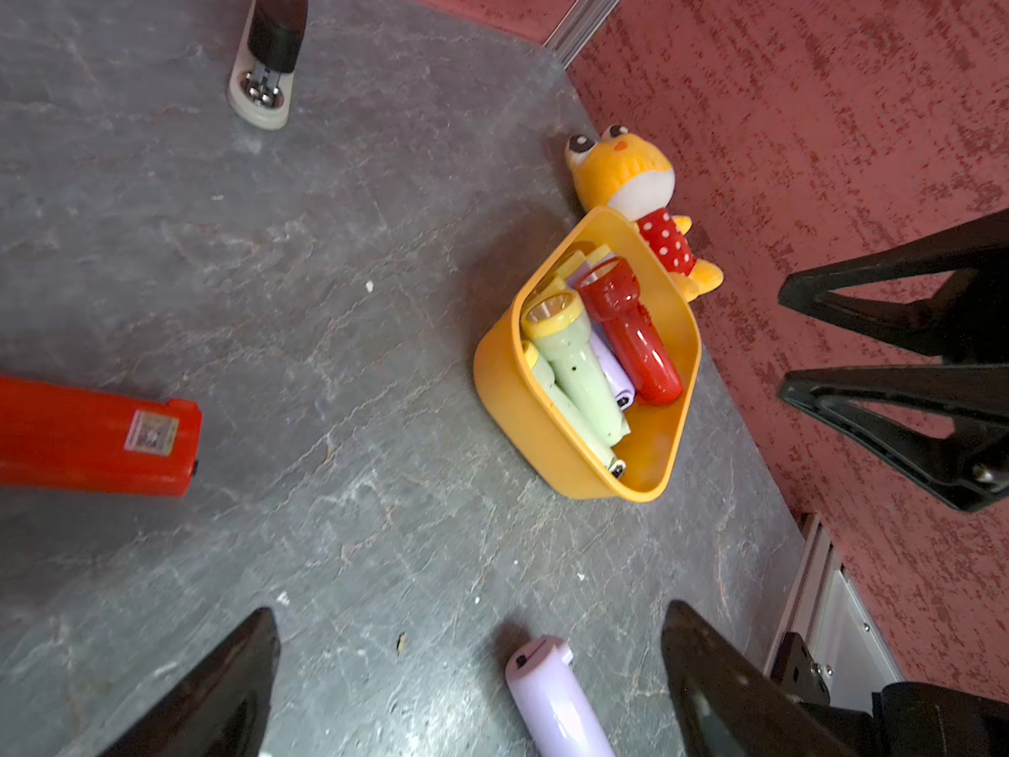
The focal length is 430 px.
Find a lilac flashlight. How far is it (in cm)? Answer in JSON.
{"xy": [552, 704], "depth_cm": 23.5}
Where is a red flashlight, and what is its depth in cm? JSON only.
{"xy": [27, 426], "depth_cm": 15.1}
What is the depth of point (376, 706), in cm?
21.3
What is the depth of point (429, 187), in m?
0.364
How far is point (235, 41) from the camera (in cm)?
29.9
